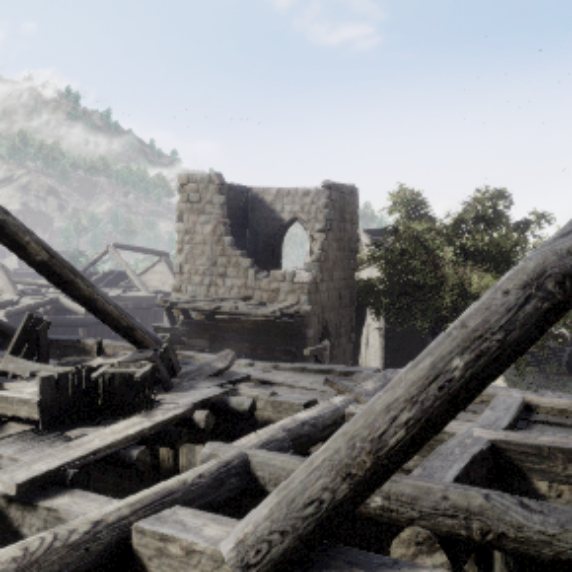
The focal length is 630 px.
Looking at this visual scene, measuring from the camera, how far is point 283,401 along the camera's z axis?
8.96 m

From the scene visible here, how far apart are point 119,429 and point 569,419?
594 centimetres

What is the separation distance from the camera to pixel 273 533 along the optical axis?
4236 mm

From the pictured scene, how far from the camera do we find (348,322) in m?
28.7

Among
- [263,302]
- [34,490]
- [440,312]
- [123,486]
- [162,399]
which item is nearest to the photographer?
[34,490]

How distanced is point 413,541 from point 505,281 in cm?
253

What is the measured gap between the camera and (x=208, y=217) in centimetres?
2556

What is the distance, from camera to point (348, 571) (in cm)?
429

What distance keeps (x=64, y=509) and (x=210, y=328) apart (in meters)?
18.8

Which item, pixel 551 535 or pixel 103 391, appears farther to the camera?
pixel 103 391

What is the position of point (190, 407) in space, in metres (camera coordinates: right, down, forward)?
(-1.10, 1.37, 7.55)

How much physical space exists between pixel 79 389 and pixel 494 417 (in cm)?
521

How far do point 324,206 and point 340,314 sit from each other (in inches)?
204

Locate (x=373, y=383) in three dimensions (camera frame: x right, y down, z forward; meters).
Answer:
(1.38, 1.48, 10.04)

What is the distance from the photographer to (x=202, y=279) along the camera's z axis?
2580 centimetres

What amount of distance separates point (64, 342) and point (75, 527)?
10480mm

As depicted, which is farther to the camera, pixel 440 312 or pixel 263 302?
pixel 440 312

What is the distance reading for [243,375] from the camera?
10.1 metres

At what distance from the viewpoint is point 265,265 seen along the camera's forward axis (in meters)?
30.8

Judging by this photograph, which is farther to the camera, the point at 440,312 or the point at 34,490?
the point at 440,312

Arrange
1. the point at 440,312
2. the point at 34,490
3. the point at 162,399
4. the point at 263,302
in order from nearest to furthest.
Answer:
1. the point at 34,490
2. the point at 162,399
3. the point at 263,302
4. the point at 440,312

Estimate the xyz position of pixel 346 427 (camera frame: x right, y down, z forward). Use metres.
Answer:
(0.41, 0.93, 4.38)

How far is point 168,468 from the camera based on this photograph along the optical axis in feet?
44.0
